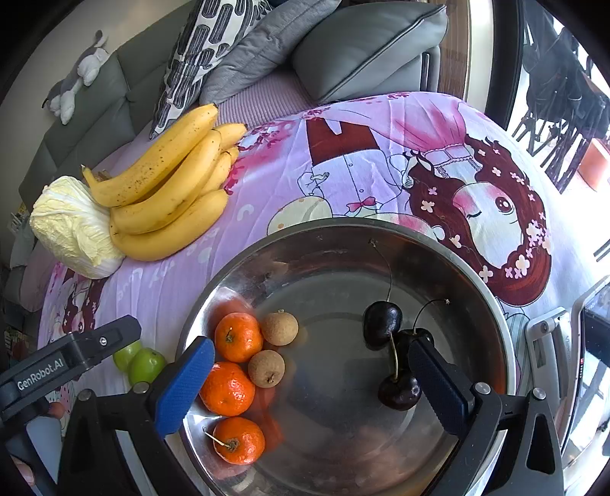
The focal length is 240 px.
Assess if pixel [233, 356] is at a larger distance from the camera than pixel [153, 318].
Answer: No
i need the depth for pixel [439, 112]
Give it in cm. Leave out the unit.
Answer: 23.6
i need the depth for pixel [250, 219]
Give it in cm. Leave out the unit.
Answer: 22.5
